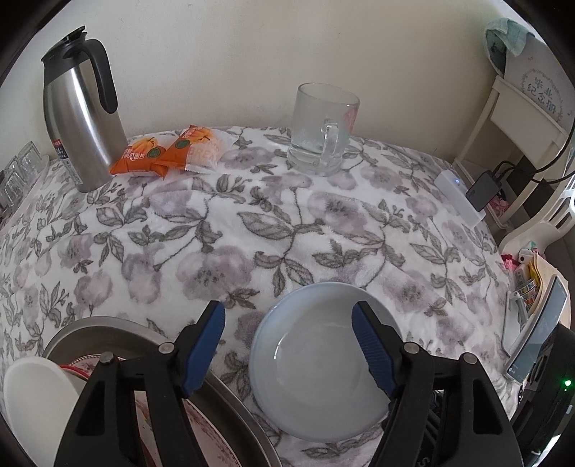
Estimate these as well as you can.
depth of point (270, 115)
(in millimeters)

It's about 373 mm away.

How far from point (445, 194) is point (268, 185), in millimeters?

I'd say 314 mm.

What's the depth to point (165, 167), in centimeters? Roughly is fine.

26 cm or so.

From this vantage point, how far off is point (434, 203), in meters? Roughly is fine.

Close to 0.30 m.

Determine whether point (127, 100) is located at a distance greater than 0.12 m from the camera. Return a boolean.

true

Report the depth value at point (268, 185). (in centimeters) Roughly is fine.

27 cm or so.

